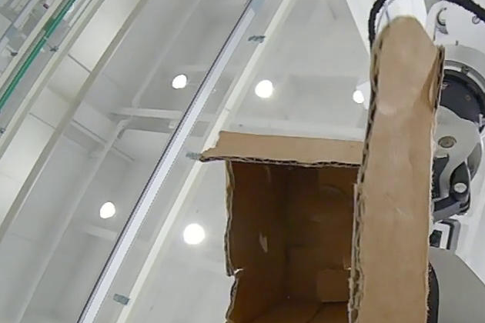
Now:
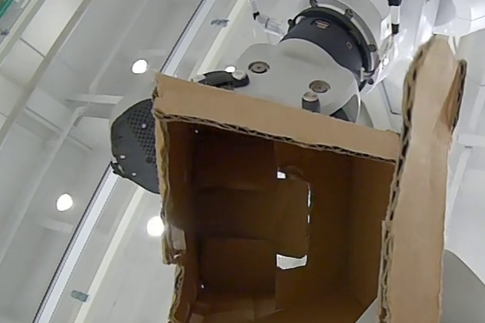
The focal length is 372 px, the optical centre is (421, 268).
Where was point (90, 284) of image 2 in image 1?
[131, 288]
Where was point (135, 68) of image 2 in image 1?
[176, 83]
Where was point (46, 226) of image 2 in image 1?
[90, 233]
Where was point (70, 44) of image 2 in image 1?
[116, 60]
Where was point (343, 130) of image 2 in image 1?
moved
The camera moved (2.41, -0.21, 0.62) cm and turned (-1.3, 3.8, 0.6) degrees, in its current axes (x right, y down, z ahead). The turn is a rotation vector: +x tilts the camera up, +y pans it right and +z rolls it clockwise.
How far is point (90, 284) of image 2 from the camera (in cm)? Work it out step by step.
Same point in image 1: (131, 288)
Lens distortion: small
Without the rotation = (131, 288) rotated by (1.3, -3.8, -0.6) degrees = (90, 284)
Disparity in x = 90 - 90 = 0 px, too small to triangulate
Depth ≈ 364.9 cm
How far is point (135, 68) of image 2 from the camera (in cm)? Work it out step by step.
Same point in image 1: (176, 83)
Lens distortion: too large to triangulate
Depth ≈ 423.2 cm
